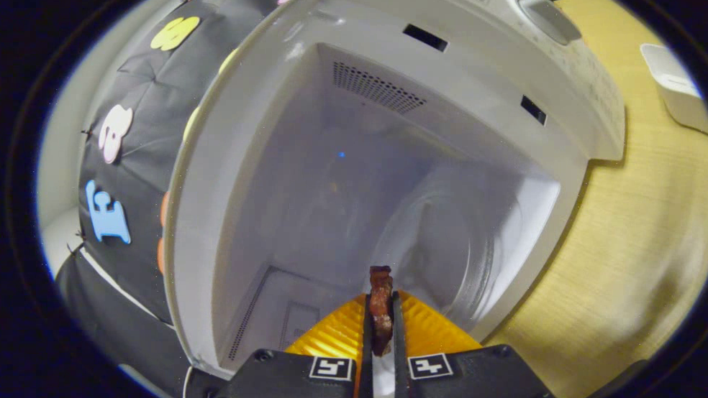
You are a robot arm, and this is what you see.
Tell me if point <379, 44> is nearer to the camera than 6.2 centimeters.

nope

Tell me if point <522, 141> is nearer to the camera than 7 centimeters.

nope

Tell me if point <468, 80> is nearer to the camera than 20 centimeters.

yep

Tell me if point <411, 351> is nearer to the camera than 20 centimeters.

yep

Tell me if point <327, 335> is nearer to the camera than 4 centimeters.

nope

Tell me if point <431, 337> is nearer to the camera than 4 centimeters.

nope

